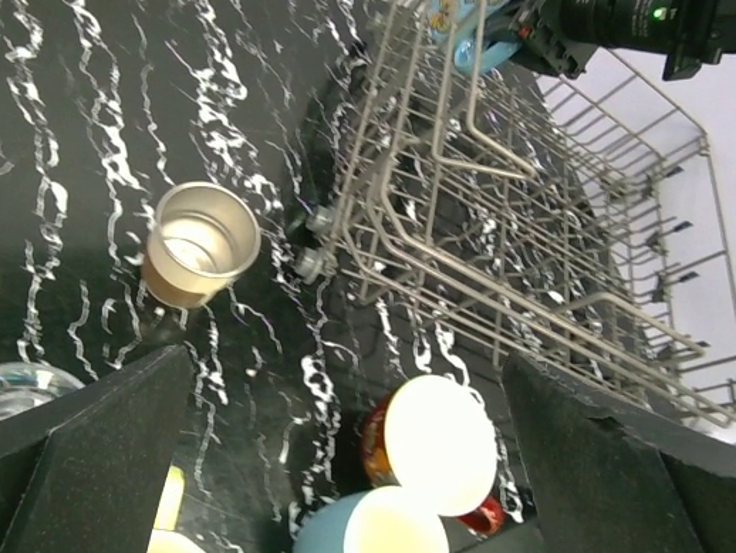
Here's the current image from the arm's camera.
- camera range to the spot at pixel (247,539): 16.1 inches
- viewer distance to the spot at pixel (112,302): 16.8 inches
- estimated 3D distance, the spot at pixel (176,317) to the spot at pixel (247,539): 7.2 inches
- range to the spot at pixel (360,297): 21.9 inches
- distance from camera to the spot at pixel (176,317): 17.7 inches
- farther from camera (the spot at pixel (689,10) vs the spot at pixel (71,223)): the spot at pixel (71,223)
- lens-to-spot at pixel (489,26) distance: 20.1 inches
